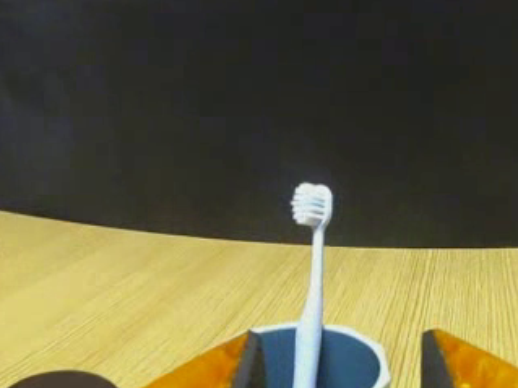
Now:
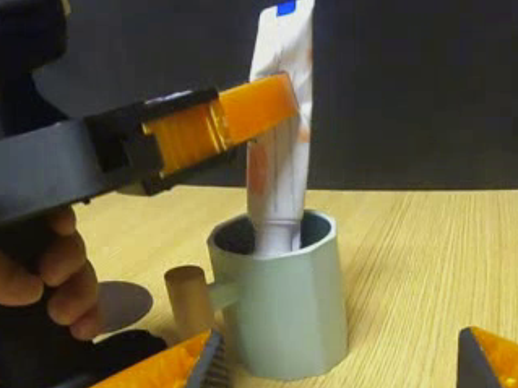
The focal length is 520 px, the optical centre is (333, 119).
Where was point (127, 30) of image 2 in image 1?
[96, 49]
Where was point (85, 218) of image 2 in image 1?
[46, 271]
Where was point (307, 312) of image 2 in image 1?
out of view
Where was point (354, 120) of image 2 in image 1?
[373, 164]
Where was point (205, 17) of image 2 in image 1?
[190, 37]
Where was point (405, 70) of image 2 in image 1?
[436, 106]
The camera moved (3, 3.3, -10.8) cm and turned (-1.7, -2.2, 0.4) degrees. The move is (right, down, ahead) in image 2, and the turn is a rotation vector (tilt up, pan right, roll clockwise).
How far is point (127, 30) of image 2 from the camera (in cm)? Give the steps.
Same point in image 1: (96, 49)
Lens distortion: too large to triangulate
Estimated depth ≈ 64.1 cm
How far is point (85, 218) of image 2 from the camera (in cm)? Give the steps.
Same point in image 1: (46, 271)
Lens distortion: too large to triangulate
Estimated depth ≈ 60.4 cm
